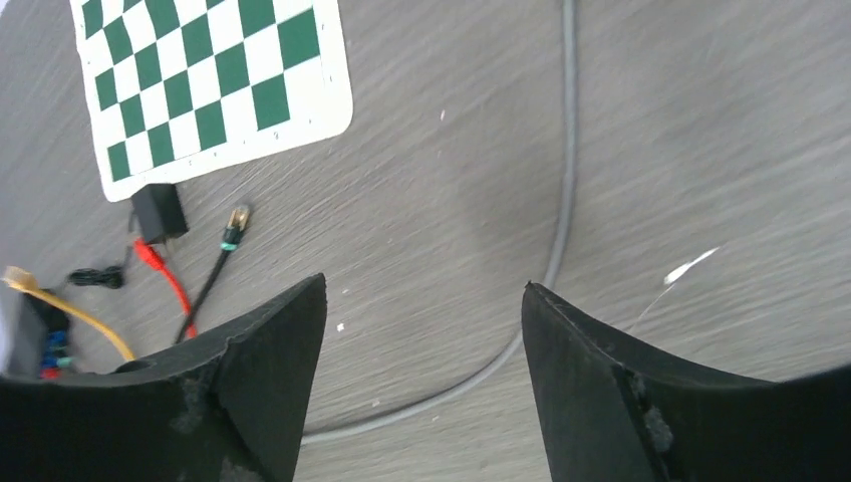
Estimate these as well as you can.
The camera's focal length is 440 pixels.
**Question:** Should the camera swing left or right to carry the black power adapter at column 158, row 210 away from the centre of the view?
**Answer:** right

**Question:** Is the black power adapter in the direction the gripper goes when it moves left in the camera image?
**Answer:** yes

